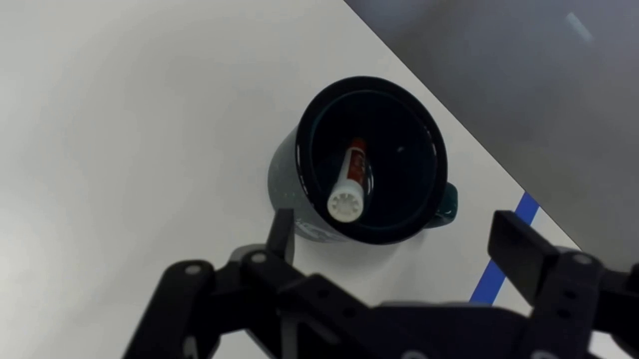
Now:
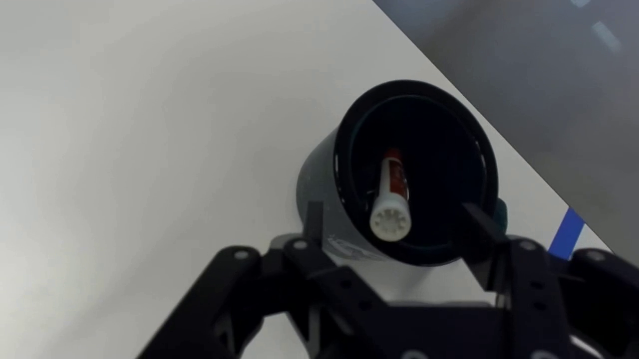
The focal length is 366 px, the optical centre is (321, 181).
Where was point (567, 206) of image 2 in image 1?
[523, 191]
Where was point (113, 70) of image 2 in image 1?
[89, 66]
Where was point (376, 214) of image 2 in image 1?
[333, 198]
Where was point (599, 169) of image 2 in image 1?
[567, 156]
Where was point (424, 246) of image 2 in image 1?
[378, 226]
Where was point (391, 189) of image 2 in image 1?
[348, 176]
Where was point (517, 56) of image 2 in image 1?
[490, 47]
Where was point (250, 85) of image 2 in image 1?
[223, 79]
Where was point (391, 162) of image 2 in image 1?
[353, 152]
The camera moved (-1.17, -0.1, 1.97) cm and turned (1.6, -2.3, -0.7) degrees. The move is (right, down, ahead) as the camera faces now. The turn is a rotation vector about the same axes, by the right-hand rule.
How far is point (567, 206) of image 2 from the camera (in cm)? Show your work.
In image 1: (523, 191)
Lens distortion: small
With the camera's turn undone = (523, 191) rotated by (-1.6, 2.3, 0.7) degrees = (543, 204)
Disparity in x = 543 - 567 = -24 px
Pixels from centre = 543 - 321 = 222 px
Depth = (focal length * move right - pixels from centre * move ahead) / disparity = (366 * (-1.17) - 222 * 1.97) / (-24) = (-428.22 - 437.34) / (-24) = -865.56 / (-24) = 36.1 cm
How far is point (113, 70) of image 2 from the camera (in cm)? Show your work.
In image 1: (89, 66)
Lens distortion: small
With the camera's turn undone = (89, 66) rotated by (-1.6, 2.3, 0.7) degrees = (112, 77)
Disparity in y = 77 - 70 = 7 px, too small to triangulate
Depth by eye ~ 24.1 cm
